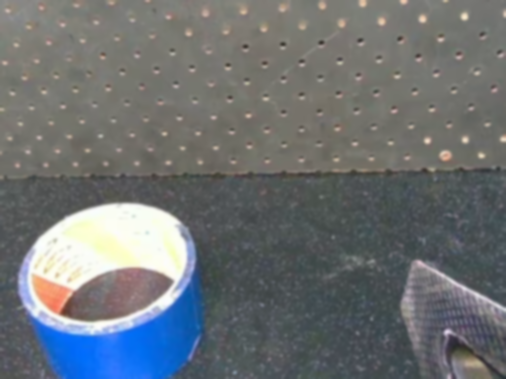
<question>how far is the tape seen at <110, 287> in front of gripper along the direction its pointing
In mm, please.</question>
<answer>137</answer>
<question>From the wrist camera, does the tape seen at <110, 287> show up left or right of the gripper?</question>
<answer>left</answer>
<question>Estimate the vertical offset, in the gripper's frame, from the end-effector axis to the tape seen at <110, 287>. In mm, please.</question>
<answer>153 down</answer>
